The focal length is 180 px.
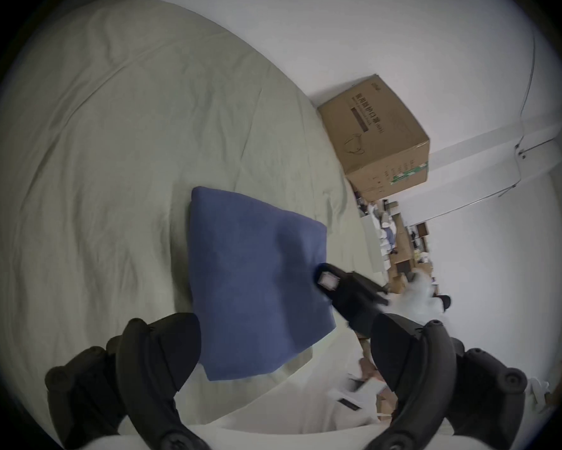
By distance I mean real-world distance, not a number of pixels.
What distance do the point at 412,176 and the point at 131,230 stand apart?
1175 mm

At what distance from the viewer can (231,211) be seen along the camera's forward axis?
183 mm

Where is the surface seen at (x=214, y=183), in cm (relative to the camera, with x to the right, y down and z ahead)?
(-8.2, -5.2, 21.1)

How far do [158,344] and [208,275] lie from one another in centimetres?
9.9

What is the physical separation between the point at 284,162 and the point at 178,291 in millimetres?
303

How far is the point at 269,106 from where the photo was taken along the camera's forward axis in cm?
39.8

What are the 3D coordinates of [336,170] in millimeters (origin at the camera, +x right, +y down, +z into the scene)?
(215, -215, 660)

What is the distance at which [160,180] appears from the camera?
6.11 inches

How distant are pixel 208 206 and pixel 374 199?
3.900 ft

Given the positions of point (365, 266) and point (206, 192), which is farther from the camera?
point (365, 266)

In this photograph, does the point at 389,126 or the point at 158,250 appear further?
the point at 389,126

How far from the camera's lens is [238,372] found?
13.1 centimetres

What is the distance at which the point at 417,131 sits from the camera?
2.145 feet

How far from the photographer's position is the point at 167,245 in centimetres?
14.4

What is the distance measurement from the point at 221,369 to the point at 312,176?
1.440 feet

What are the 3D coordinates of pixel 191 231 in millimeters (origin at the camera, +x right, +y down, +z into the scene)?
(-85, 5, 159)

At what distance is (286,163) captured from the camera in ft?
1.20

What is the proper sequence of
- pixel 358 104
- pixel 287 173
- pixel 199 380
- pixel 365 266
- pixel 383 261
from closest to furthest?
pixel 199 380 → pixel 287 173 → pixel 365 266 → pixel 383 261 → pixel 358 104

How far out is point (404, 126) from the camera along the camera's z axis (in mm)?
703

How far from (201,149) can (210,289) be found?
0.17 meters

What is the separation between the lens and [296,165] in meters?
0.40

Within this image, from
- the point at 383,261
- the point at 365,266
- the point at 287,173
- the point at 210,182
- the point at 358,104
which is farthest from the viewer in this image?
the point at 358,104

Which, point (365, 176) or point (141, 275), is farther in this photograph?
point (365, 176)
